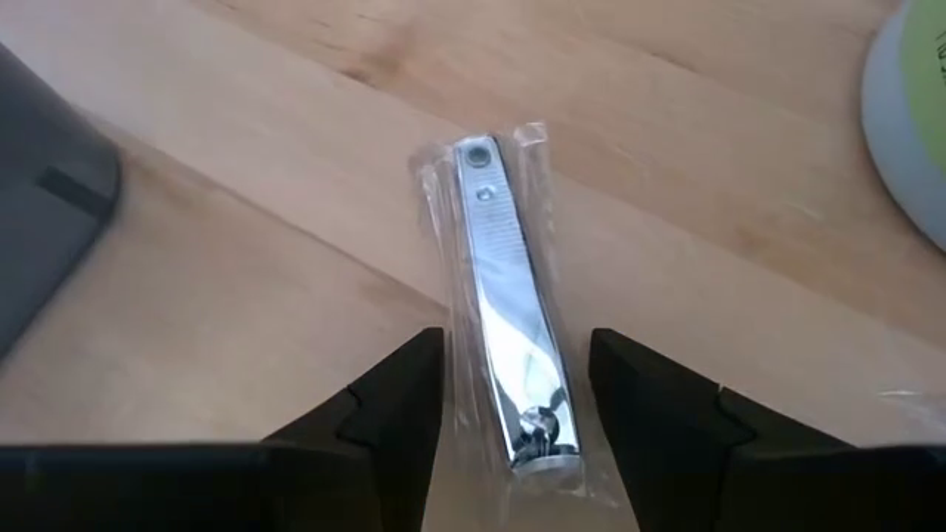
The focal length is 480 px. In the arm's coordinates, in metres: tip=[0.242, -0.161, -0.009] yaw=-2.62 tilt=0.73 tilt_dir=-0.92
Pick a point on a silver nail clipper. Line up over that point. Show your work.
Silver nail clipper: at (523, 359)
Spot straight below the gripper: (521, 354)
Gap right in the image ≈ 0.000 m
Gap up in the image ≈ -0.001 m
Image right, in the arm's axes = (cos(yaw), sin(yaw)) = (cos(-2.62), sin(-2.62)) = (-0.867, -0.498)
Image up, in the arm's axes = (-sin(yaw), cos(yaw)) = (0.498, -0.867)
Move = gap right * image right + gap up * image up = 0.000 * (-0.867, -0.498) + (-0.001) * (0.498, -0.867) = (0.000, 0.001) m
Goal = tip + move = (0.242, -0.161) + (0.000, 0.001) = (0.242, -0.160) m
Distance to move = sqrt(0.000^2 + 0.001^2) = 0.001 m
Lined up before moving (within 0.02 m)? 0.001 < 0.02, so yes
